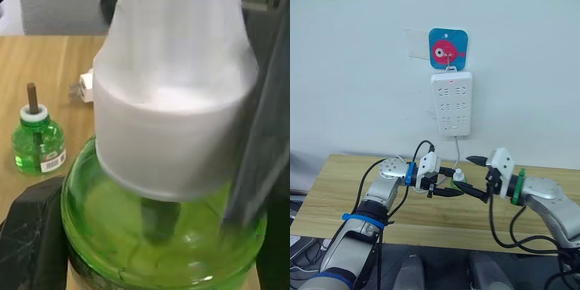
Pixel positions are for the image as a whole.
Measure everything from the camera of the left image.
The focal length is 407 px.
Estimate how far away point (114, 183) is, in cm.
6.9
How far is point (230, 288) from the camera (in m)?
0.074
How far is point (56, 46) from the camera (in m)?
0.544
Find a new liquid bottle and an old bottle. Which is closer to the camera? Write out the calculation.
New liquid bottle: pixel (160, 244), depth ≈ 6.9 cm
Old bottle: pixel (39, 139), depth ≈ 32.4 cm
Depths: 6.9 < 32.4
Closer to the camera: new liquid bottle
